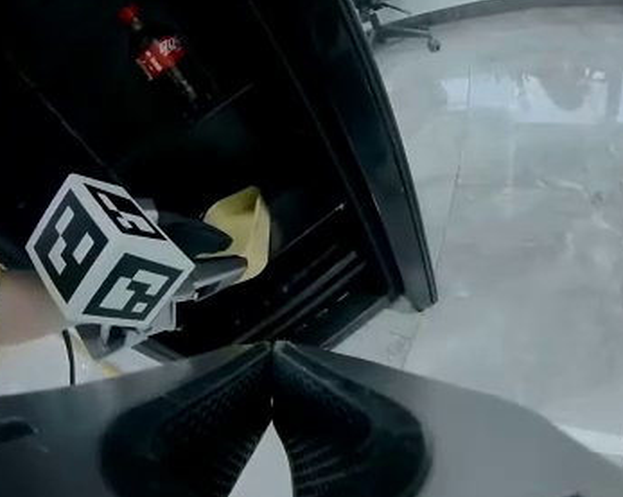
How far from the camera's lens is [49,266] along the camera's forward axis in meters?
0.12

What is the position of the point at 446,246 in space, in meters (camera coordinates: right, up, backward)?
(0.291, 0.000, -0.569)

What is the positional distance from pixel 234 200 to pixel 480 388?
504mm

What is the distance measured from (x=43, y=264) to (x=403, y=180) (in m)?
0.32

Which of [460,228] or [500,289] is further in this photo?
[460,228]

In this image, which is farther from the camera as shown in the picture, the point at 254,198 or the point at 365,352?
the point at 365,352

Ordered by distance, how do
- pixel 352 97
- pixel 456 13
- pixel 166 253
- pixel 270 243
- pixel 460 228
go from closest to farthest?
pixel 166 253
pixel 352 97
pixel 270 243
pixel 460 228
pixel 456 13

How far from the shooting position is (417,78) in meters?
1.01

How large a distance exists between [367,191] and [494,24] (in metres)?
1.62

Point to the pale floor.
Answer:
[598, 230]

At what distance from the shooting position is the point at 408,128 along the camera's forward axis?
84.3cm

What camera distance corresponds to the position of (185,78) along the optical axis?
0.875 ft

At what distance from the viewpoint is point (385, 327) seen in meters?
0.53

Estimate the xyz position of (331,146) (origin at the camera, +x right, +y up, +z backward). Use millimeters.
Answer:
(22, 106, -270)

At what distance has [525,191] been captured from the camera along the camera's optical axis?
0.55 meters

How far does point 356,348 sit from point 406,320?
4.40 inches

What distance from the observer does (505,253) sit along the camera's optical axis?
1.637ft

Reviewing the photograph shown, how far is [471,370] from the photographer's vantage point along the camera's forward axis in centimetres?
42.0
